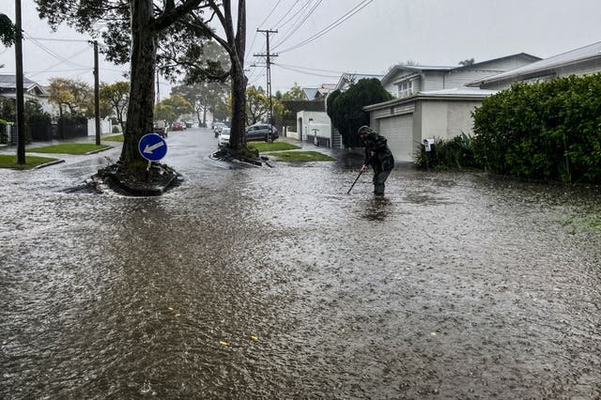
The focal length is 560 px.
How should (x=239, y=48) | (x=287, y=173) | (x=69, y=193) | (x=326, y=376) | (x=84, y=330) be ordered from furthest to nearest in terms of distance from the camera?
(x=239, y=48) > (x=287, y=173) > (x=69, y=193) > (x=84, y=330) > (x=326, y=376)

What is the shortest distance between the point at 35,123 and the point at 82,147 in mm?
11058

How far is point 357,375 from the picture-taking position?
11.1 feet

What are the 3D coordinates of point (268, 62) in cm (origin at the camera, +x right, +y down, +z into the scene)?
(-300, -1274, 5169)

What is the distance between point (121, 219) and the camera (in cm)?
928

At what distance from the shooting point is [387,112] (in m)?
28.0

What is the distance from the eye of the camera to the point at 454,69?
119 ft

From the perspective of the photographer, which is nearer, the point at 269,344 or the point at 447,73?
the point at 269,344

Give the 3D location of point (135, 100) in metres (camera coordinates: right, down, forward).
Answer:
(-4.47, -2.71, 15.15)

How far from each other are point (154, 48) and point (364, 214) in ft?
29.1

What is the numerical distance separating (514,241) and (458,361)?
4270mm

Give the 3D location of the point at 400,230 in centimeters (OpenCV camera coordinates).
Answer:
(147, 45, 823)

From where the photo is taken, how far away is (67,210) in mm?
10195

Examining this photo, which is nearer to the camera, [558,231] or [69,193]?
[558,231]

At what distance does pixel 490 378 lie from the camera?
3.33 meters

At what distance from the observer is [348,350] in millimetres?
3746

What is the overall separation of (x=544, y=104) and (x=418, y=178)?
13.4 ft

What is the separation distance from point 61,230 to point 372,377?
247 inches

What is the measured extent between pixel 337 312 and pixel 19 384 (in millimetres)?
2328

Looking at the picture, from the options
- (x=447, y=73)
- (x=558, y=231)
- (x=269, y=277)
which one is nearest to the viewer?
(x=269, y=277)

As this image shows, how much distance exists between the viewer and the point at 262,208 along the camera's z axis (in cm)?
1054

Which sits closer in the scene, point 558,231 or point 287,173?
point 558,231

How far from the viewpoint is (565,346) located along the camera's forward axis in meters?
3.83
